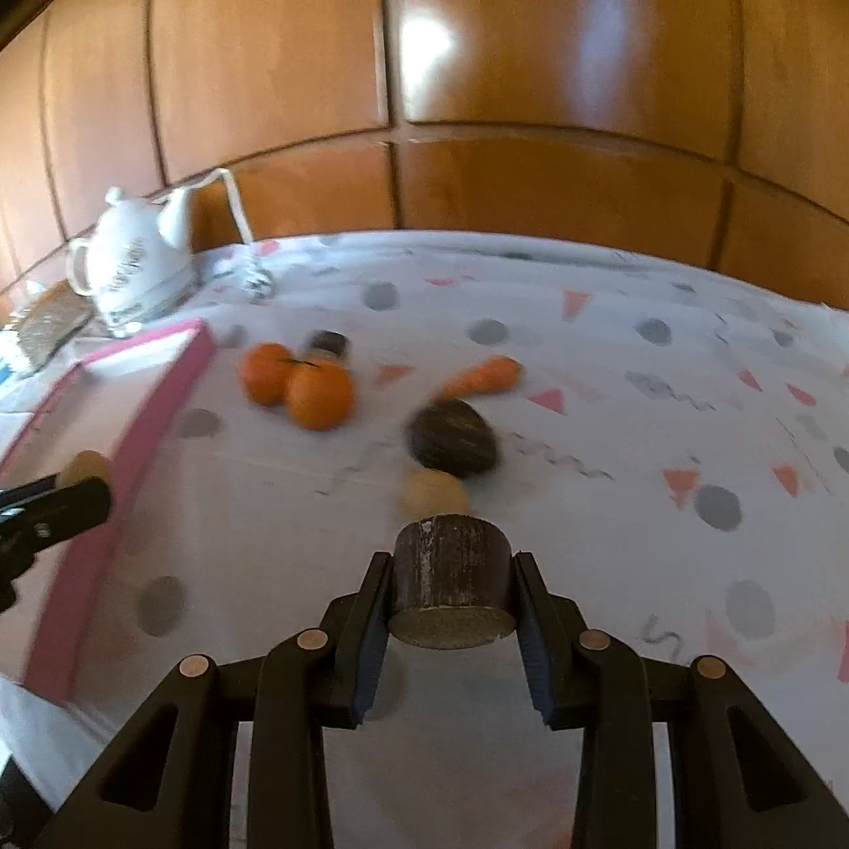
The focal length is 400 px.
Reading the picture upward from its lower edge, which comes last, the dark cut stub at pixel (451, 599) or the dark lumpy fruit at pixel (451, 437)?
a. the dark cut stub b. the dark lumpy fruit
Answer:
b
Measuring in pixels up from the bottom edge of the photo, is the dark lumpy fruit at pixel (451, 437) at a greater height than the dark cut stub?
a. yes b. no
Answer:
a
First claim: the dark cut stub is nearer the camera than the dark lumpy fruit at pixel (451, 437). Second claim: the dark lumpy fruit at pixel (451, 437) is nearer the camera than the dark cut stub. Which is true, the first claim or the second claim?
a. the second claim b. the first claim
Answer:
b
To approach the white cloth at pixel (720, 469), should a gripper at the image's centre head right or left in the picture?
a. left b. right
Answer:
b
